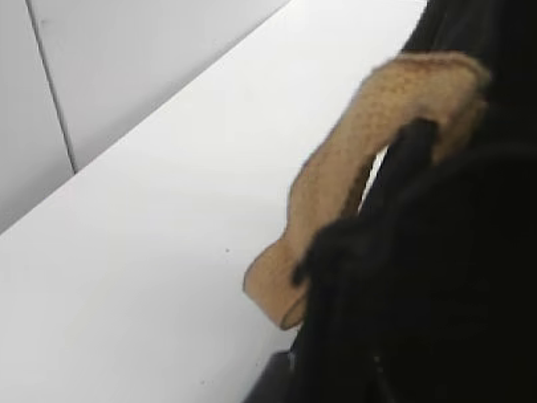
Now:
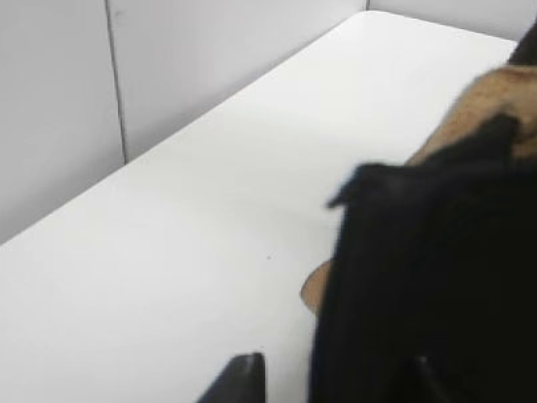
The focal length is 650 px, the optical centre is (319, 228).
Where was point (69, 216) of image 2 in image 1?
[19, 235]
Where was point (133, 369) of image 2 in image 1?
[97, 380]
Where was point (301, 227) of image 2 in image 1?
[257, 216]
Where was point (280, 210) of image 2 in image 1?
[234, 201]
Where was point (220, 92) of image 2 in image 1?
[164, 90]
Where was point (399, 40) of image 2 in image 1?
[342, 17]
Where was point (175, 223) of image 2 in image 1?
[129, 228]
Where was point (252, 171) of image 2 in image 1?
[203, 166]
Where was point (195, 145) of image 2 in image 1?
[143, 146]
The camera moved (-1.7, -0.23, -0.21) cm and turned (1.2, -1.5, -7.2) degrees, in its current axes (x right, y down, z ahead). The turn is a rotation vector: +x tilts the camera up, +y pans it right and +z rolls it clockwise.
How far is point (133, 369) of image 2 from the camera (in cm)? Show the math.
In image 1: (97, 380)
Lens distortion: small
Corrected for the turn = (97, 380) rotated by (-1.2, 1.5, 7.2) degrees = (97, 365)
Shift in x = 97 - 133 = -36 px
Pixels from centre = 97 - 319 = -222 px
Depth = (focal length · move right - pixels from centre · move ahead) / shift = (650 · (-1.7) - (-222) · (-0.21)) / (-36) = (-1105 - 46.62) / (-36) = -1151.62 / (-36) = 32.0 cm
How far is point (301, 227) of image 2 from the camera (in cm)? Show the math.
In image 1: (257, 216)
Lens distortion: small
Corrected for the turn = (257, 216) rotated by (-1.2, 1.5, 7.2) degrees = (275, 223)
Shift in x = 275 - 301 = -26 px
Pixels from centre = 275 - 319 = -44 px
Depth = (focal length · move right - pixels from centre · move ahead) / shift = (650 · (-1.7) - (-44) · (-0.21)) / (-26) = (-1105 - 9.24) / (-26) = -1114.24 / (-26) = 42.9 cm
